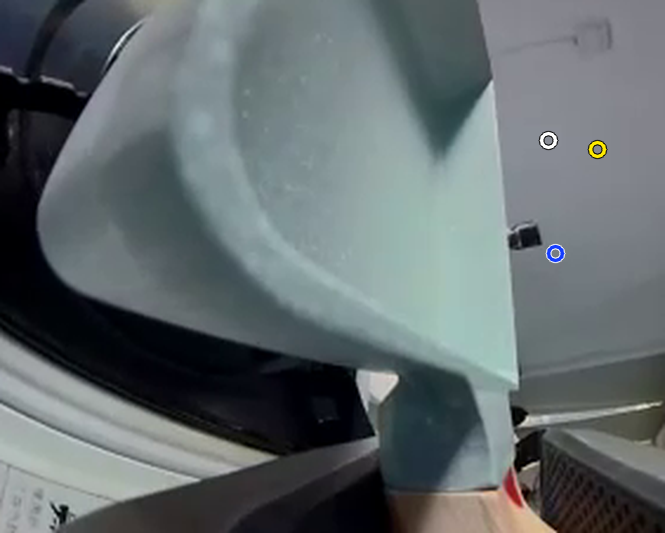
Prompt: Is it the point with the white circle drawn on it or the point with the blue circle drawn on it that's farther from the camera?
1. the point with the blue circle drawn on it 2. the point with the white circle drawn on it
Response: 1

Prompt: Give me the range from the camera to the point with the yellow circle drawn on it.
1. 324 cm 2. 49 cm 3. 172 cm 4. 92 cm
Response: 4

